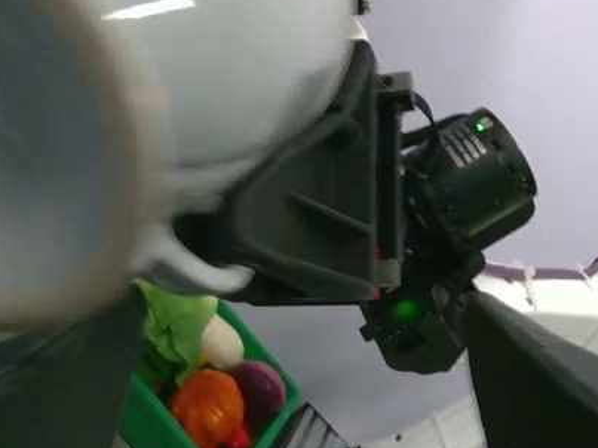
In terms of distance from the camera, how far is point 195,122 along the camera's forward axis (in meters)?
0.10

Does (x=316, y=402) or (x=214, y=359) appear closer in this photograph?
(x=214, y=359)

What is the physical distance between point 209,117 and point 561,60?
756 millimetres

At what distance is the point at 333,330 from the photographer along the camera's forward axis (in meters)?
0.84

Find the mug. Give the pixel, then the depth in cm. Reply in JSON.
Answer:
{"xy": [73, 66], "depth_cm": 8.0}

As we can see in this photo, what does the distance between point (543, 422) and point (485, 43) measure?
0.74m

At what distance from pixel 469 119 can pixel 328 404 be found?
0.65m

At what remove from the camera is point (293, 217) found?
0.17 metres

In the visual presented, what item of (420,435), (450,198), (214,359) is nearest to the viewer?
(450,198)

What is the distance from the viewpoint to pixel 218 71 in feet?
0.32

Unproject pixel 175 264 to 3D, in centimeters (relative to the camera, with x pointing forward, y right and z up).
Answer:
(12.1, -2.5, -0.8)

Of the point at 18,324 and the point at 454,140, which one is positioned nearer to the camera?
the point at 18,324

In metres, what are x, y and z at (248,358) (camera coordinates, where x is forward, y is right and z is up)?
(0.757, -0.065, -0.175)

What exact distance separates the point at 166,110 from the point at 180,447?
1.646ft

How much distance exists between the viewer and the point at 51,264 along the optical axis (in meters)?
0.09

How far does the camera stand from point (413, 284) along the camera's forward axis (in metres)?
0.33

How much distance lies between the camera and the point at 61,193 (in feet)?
0.30

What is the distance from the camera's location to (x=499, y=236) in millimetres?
319
